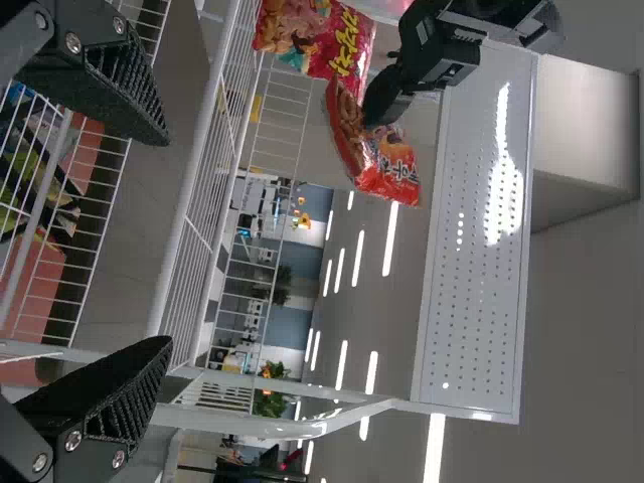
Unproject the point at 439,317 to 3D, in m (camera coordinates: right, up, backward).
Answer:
(0.186, -0.130, -0.656)

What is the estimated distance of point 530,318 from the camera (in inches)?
102.40

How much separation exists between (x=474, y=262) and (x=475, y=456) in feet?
9.35

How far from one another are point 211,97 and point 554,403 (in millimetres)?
2595

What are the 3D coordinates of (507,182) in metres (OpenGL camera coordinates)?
(0.333, 0.104, -0.727)

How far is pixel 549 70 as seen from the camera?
2.03 metres

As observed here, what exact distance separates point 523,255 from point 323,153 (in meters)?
1.49

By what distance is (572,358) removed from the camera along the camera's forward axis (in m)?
2.21

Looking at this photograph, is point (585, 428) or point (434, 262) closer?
point (434, 262)

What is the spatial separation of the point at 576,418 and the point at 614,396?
283 mm

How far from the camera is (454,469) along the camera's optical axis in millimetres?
3131

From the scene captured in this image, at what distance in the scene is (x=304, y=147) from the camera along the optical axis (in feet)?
6.69

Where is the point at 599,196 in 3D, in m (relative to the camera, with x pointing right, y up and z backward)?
(1.397, 0.218, -2.013)

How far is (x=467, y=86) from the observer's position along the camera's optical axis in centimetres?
74.9

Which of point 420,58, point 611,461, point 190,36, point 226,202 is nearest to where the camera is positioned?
point 420,58

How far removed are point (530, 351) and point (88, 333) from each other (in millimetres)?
2638

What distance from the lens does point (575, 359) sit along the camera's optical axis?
2.18 m

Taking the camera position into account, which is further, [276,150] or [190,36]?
[276,150]

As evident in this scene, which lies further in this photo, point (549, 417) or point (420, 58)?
point (549, 417)

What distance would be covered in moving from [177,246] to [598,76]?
8.073ft

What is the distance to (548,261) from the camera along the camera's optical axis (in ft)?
8.25

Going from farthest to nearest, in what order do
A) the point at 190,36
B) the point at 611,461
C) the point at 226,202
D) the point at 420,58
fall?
1. the point at 611,461
2. the point at 190,36
3. the point at 226,202
4. the point at 420,58

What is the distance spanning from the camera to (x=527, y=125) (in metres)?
0.76
